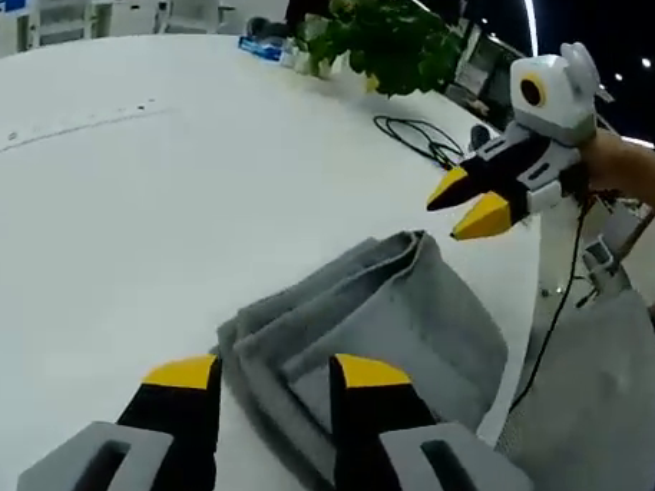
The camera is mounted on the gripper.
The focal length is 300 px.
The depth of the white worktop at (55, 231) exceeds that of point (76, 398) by 6.1 centimetres.
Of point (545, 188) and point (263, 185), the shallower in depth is point (545, 188).
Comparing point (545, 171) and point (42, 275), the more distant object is point (545, 171).
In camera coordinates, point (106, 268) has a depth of 18.6 centimetres.
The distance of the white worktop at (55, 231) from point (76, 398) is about 14.7 centimetres.
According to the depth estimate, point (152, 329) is 17.5 centimetres from the camera.
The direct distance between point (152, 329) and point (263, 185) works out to 20.3 centimetres.
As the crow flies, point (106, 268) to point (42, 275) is 5.8 centimetres.
